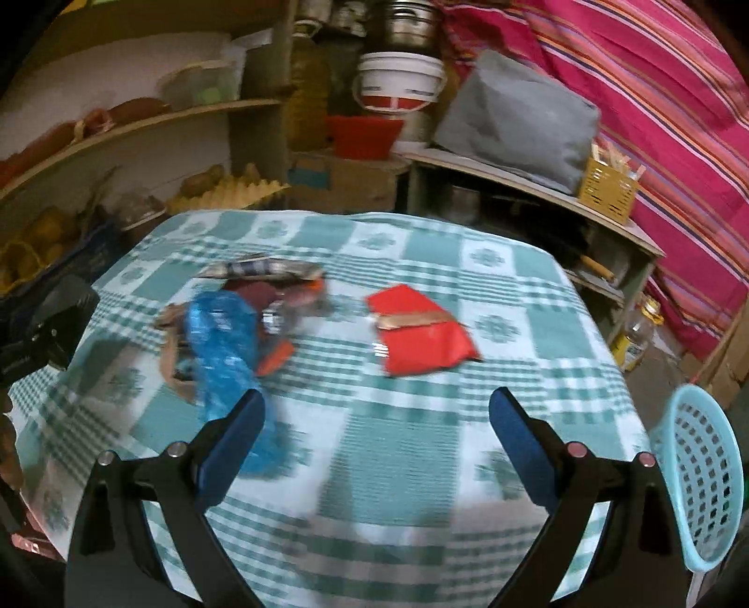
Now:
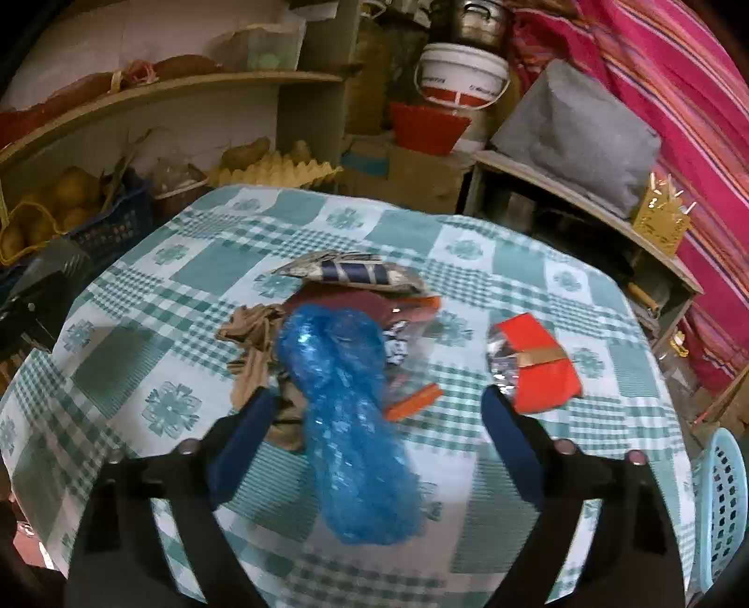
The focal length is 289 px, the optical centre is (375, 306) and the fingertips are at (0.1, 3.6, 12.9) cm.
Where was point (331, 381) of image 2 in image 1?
[209, 343]
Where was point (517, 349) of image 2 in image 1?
[383, 315]
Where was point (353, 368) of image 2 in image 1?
[223, 333]
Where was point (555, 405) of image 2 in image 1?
[439, 367]
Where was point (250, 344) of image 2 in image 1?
[175, 330]
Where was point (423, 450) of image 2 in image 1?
[300, 405]
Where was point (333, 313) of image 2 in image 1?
[213, 295]
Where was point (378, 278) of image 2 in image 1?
[265, 269]
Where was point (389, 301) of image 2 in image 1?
[280, 288]
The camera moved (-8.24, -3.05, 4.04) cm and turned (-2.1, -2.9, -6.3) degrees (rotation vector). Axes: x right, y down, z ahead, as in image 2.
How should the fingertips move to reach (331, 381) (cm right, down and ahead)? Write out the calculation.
Match in image 1: (209, 343)
Lens distortion: too large to triangulate
Depth by eye ≈ 13.2 cm
Right of the camera = (x - centre x) * depth / focal length = (331 - 375) * 13.2 / 289 = -2.0 cm
Down from the camera = (y - centre y) * depth / focal length = (381 - 306) * 13.2 / 289 = 3.4 cm
From the fingertips = (right, down, depth) - fingertips = (-2.0, 3.4, 13.2) - (0.1, 3.6, 12.9) = (-2.1, -0.2, 0.3) cm
Between the fingers? maybe
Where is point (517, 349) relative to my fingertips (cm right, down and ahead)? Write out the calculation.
Match in image 1: (383, 315)
Lens distortion: too large to triangulate
Depth by eye ≈ 17.9 cm
Right of the camera ≈ 9.7 cm
Down from the camera ≈ 2.9 cm
From the fingertips = (right, down, depth) - fingertips = (9.7, 2.9, 17.9) - (0.1, 3.6, 12.9) = (9.6, -0.7, 5.0) cm
Between the fingers? no
